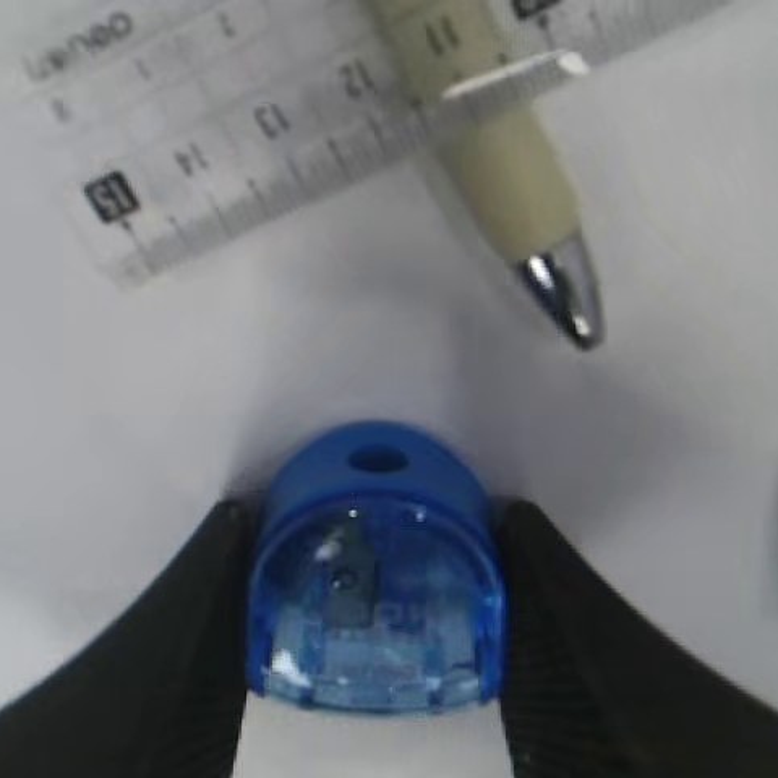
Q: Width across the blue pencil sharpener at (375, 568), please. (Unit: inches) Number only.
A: 1.2
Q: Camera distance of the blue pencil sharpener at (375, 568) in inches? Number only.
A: 4.0
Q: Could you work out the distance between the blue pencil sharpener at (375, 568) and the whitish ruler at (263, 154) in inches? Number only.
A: 2.1
